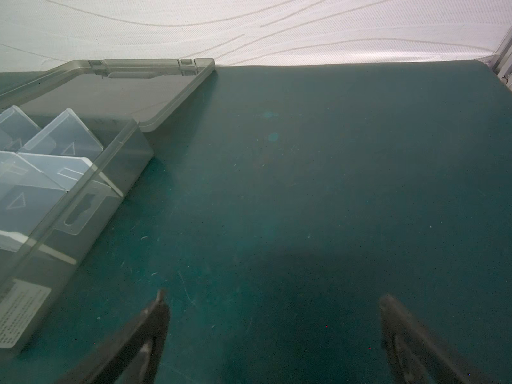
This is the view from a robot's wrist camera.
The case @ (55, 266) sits 176mm from the gripper's fingertips.
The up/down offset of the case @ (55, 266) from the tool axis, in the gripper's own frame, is 36mm down.
